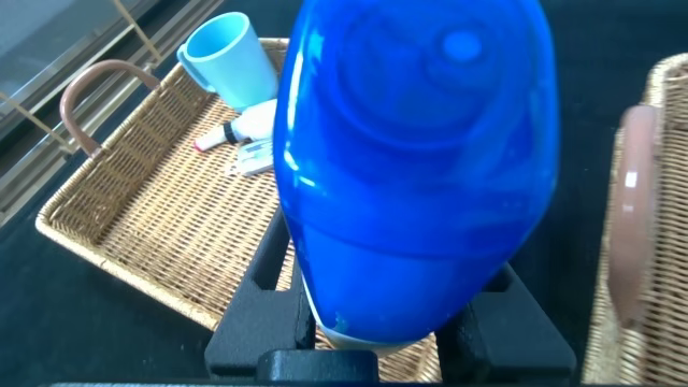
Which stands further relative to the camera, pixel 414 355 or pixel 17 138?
pixel 17 138

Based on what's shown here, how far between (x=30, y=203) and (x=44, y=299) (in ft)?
0.582

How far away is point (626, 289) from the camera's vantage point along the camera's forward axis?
16.1cm

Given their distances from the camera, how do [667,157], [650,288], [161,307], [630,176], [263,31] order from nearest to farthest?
1. [630,176]
2. [650,288]
3. [667,157]
4. [161,307]
5. [263,31]

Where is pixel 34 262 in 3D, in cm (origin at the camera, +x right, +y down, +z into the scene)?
(-36.1, 7.7, 40.6)

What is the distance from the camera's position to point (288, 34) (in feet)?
1.678

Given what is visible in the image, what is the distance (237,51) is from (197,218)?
180mm

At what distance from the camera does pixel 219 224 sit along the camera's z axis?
1.176 ft

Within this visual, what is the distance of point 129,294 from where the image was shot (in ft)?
1.142

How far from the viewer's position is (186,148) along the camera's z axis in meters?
0.442

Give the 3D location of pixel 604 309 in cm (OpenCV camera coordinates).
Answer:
(17.0, 7.3, 22.4)

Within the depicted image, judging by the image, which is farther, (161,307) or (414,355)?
(161,307)

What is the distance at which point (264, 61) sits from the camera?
39.7 cm

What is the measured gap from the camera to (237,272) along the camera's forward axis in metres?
0.321

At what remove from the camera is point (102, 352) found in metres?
0.318

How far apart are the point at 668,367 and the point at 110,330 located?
434mm

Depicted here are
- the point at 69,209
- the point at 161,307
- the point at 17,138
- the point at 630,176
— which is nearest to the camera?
the point at 630,176

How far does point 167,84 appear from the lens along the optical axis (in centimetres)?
42.3

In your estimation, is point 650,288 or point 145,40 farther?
point 145,40

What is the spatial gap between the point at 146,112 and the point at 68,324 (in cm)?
24.1

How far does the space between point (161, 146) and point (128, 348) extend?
0.238 meters

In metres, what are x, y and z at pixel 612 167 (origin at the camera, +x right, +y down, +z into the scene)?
(0.227, -0.025, 0.291)

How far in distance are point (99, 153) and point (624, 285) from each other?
0.459 meters
